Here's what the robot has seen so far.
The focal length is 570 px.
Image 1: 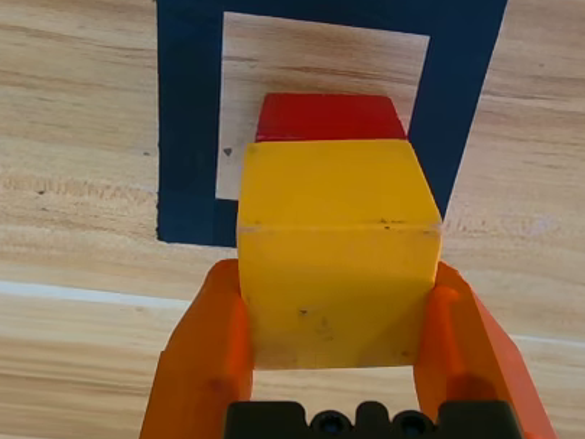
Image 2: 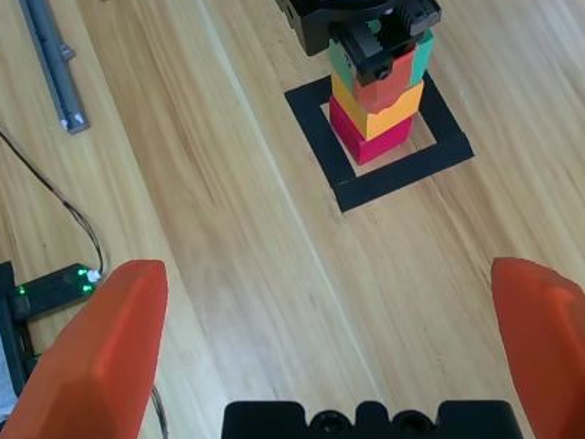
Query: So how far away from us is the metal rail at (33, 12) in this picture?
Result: 44.6 cm.
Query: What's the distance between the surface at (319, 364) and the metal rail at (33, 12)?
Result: 34.4 cm.
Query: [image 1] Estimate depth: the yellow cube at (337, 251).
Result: 11.7 cm.
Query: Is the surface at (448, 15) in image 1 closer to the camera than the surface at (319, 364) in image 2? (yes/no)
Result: Yes.
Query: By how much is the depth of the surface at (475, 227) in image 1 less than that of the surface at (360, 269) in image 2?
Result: 17.8 cm.
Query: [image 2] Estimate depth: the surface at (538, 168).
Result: 39.1 cm.
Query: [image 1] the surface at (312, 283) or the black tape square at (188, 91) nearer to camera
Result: The surface at (312, 283).
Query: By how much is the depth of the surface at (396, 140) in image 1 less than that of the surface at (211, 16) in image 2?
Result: 30.7 cm.
